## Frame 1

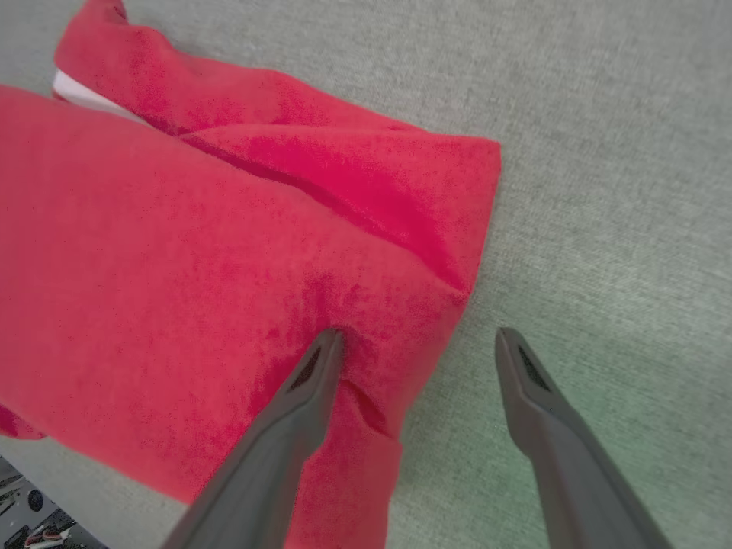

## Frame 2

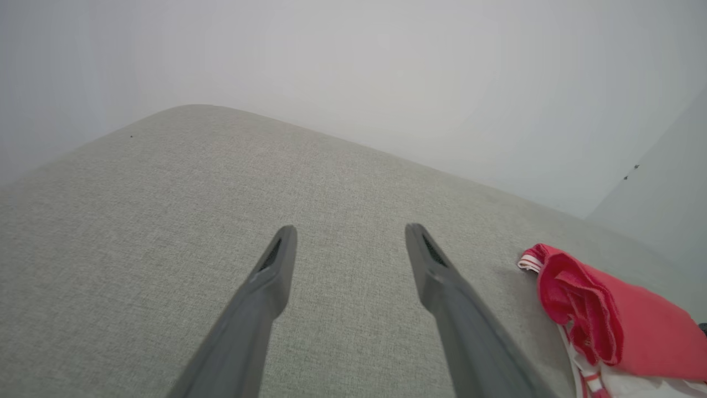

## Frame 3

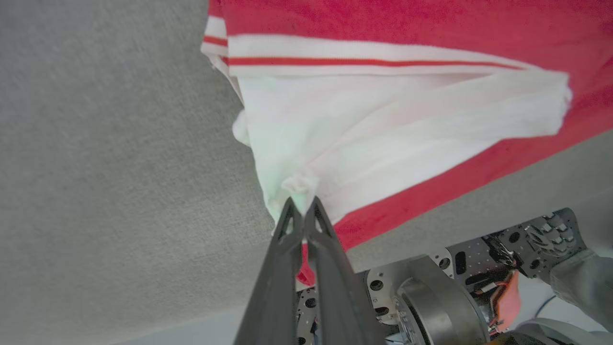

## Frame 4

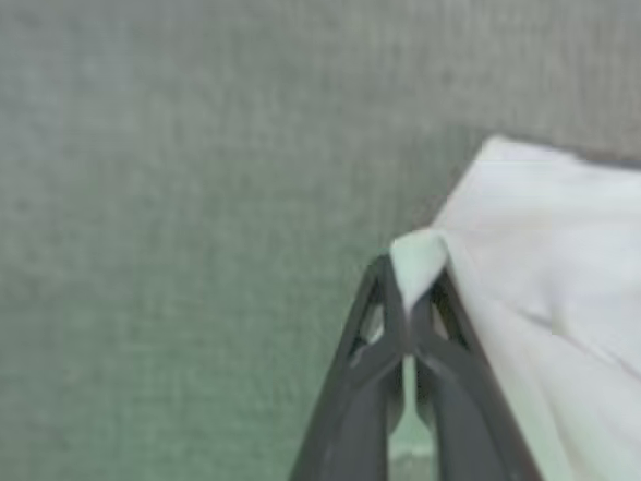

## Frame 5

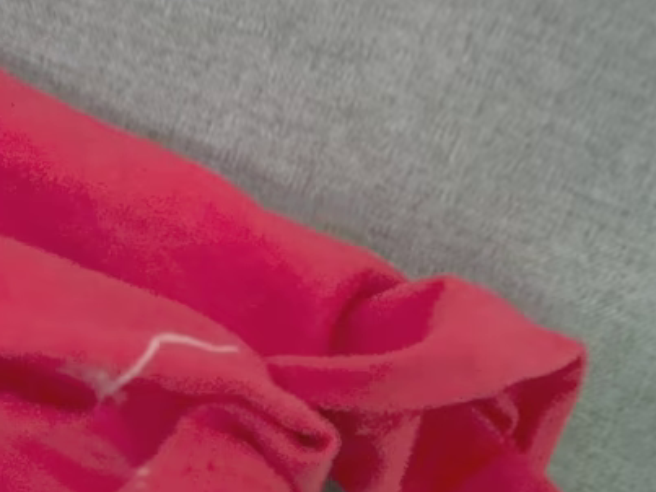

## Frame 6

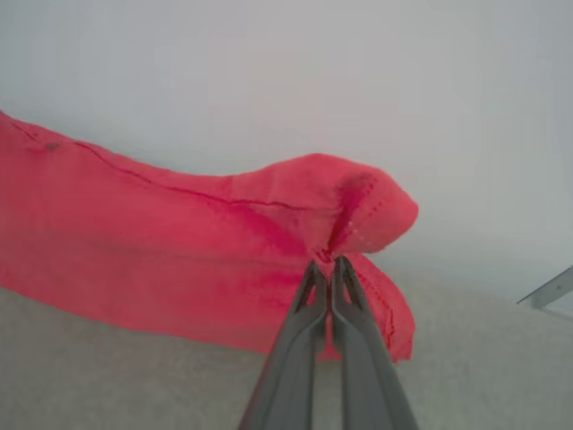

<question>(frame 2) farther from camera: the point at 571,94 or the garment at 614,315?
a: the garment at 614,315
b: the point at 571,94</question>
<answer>b</answer>
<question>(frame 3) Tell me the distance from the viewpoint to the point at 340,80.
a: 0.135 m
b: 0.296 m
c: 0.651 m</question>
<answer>a</answer>
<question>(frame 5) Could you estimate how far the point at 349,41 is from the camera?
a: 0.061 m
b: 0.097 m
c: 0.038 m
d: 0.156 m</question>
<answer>d</answer>
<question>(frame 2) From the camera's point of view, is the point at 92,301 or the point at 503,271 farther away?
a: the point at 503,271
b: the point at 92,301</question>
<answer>a</answer>
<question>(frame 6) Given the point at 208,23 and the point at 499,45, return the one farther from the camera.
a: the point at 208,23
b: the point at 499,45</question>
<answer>a</answer>
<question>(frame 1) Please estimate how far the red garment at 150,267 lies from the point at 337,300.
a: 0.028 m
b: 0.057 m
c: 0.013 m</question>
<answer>b</answer>
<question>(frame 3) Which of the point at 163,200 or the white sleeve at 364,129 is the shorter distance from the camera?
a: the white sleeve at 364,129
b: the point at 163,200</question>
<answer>a</answer>
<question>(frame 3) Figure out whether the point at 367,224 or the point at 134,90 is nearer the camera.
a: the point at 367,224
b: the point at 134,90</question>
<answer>b</answer>
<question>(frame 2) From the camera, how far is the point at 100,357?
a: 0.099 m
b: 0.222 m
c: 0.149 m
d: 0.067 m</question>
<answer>c</answer>
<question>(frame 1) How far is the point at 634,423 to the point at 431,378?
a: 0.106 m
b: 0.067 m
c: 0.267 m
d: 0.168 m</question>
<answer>b</answer>
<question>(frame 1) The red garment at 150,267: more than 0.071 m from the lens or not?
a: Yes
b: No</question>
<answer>a</answer>
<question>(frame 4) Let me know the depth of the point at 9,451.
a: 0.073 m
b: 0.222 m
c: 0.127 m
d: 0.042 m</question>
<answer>c</answer>
